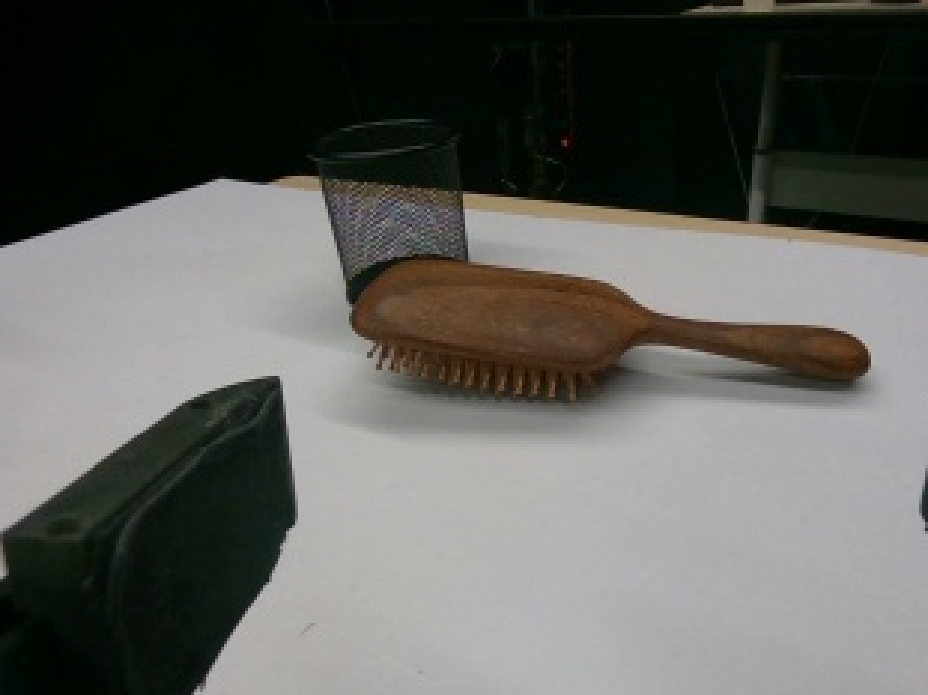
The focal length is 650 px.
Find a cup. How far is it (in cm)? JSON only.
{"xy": [389, 171], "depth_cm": 35.1}
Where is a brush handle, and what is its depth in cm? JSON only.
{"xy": [825, 353], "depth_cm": 28.9}
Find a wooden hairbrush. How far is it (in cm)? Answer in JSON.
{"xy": [511, 332], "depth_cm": 28.4}
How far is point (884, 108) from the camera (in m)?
1.794
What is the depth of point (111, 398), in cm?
33.2
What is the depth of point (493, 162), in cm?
192.6
